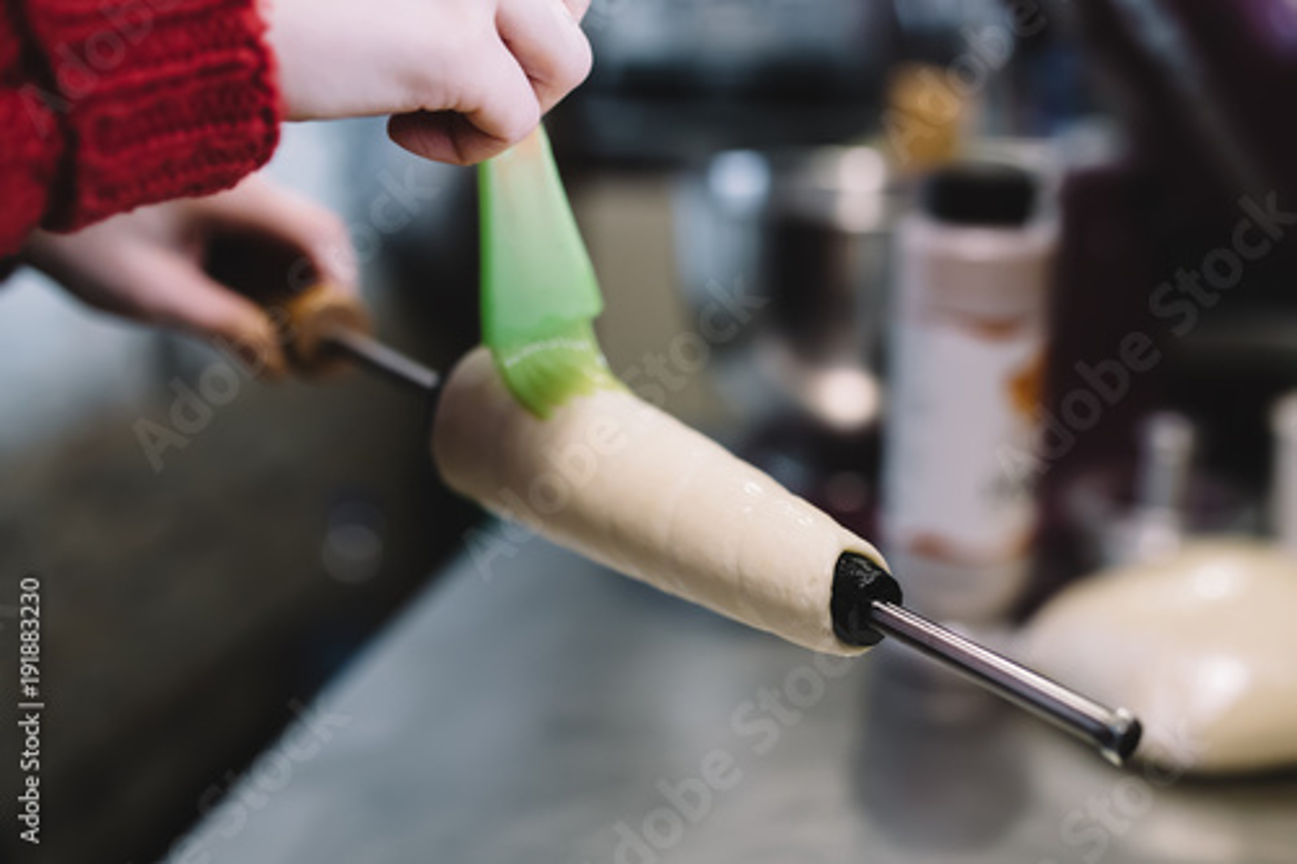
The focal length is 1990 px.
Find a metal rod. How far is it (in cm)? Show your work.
Position in the image: (1012, 683)
Endpoints: (870, 608), (1137, 745)
Apparent size = √((1137 − 870)² + (745 − 608)²) = 300 px
True size ≈ 10.0 cm
Depth = focal length × true size / apparent size = 1990 × 10.0 / 300 = 66.3 cm
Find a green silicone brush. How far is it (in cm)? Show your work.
Position in the image: (538, 281)
Endpoints: (514, 146), (559, 406)
Apparent size = √((559 − 514)² + (406 − 146)²) = 264 px
True size ≈ 9.9 cm
Depth = focal length × true size / apparent size = 1990 × 9.9 / 264 = 74.6 cm
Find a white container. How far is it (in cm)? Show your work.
Position in the image: (966, 393)
Endpoints: (955, 616), (981, 169)
Apparent size = √((981 − 955)² + (616 − 169)²) = 448 px
True size ≈ 23.2 cm
Depth = focal length × true size / apparent size = 1990 × 23.2 / 448 = 103.1 cm
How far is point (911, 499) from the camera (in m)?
1.060
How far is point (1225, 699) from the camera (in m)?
0.925
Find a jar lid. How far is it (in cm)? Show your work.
Position in the image: (979, 195)
Endpoints: (922, 195), (1036, 195)
Apparent size = 1036 − 922 = 114 px
True size ≈ 5.9 cm
Depth = focal length × true size / apparent size = 1990 × 5.9 / 114 = 103.0 cm
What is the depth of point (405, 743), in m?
0.973
